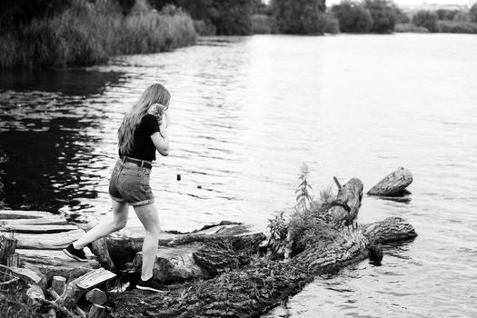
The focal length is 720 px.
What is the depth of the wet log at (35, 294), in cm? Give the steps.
Opposite edges: (35, 284), (35, 305)
True size ≈ 19.7 cm
Size in the image = 305 - 284 = 21 px
Depth = focal length × true size / size in the image = 720 × 19.7 / 21 = 675.4 cm
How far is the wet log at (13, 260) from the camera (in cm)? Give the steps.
Opposite edges: (15, 252), (15, 267)
True size ≈ 15.1 cm
Size in the image = 267 - 252 = 15 px
Depth = focal length × true size / size in the image = 720 × 15.1 / 15 = 724.8 cm
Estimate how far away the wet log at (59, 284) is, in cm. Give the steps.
Opposite edges: (59, 276), (59, 295)
True size ≈ 19.5 cm
Size in the image = 295 - 276 = 19 px
Depth = focal length × true size / size in the image = 720 × 19.5 / 19 = 738.9 cm
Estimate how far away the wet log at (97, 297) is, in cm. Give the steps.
Opposite edges: (85, 297), (107, 297)
True size ≈ 22.3 cm
Size in the image = 107 - 85 = 22 px
Depth = focal length × true size / size in the image = 720 × 22.3 / 22 = 729.8 cm
